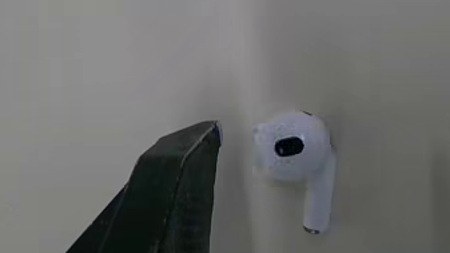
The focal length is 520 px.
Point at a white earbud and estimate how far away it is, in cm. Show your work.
Pixel: (293, 150)
Endpoints: (272, 119), (332, 201)
Apparent size = sqrt((332 - 272)^2 + (201 - 119)^2) = 102 px
Physical size: about 2.5 cm
Depth = focal length * physical size / apparent size = 520 * 2.5 / 102 = 12.7 cm
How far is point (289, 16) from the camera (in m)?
0.125
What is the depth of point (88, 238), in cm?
6.8
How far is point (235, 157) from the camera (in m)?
0.128
